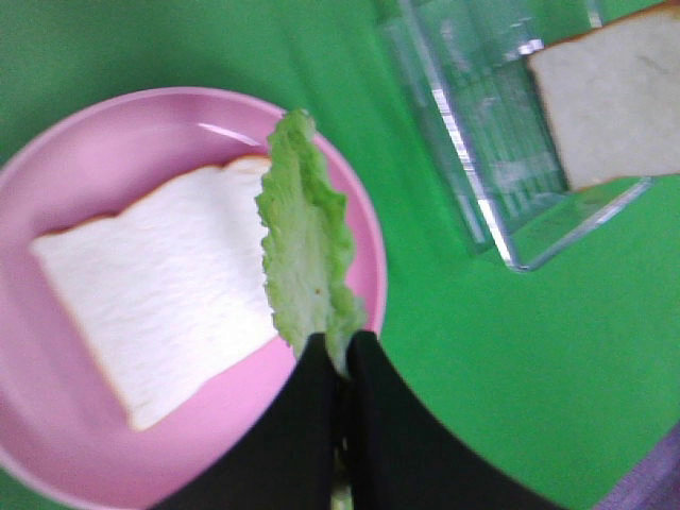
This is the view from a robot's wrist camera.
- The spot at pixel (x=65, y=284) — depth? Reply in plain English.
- From where the picture was taken, the spot at pixel (x=65, y=284) is about 24.5cm away.
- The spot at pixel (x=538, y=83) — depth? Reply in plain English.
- From where the picture was taken, the spot at pixel (x=538, y=83) is about 37.3cm away.
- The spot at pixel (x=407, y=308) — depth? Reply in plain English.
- From where the picture was taken, the spot at pixel (x=407, y=308) is about 34.5cm away.
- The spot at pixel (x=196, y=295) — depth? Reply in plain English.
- From where the picture was taken, the spot at pixel (x=196, y=295) is about 26.4cm away.
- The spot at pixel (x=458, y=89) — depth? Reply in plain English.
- From where the picture was taken, the spot at pixel (x=458, y=89) is about 35.7cm away.
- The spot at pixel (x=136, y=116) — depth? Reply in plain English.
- From where the picture was taken, the spot at pixel (x=136, y=116) is about 26.3cm away.
